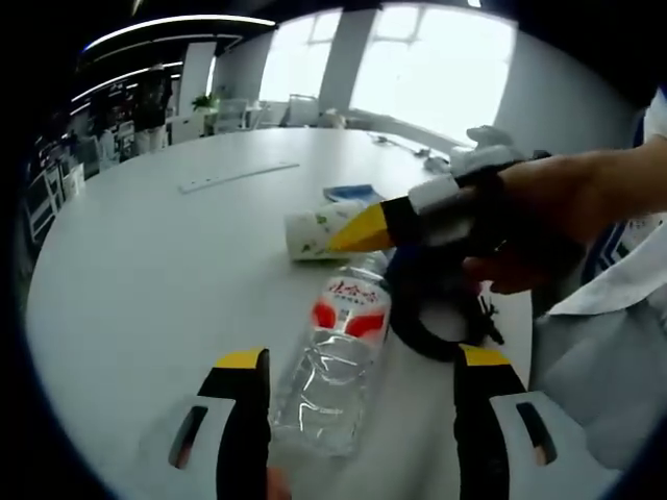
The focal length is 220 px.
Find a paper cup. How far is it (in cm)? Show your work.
Location: (309, 229)
Endpoints: (324, 205), (328, 258)
Size in the image = sqrt((328 - 324)^2 + (258 - 205)^2) = 53 px
True size: about 5.3 cm
Depth = focal length * true size / size in the image = 220 * 5.3 / 53 = 22.0 cm
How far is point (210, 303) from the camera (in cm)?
16.6
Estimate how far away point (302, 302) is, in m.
0.196
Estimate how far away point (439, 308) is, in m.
0.223
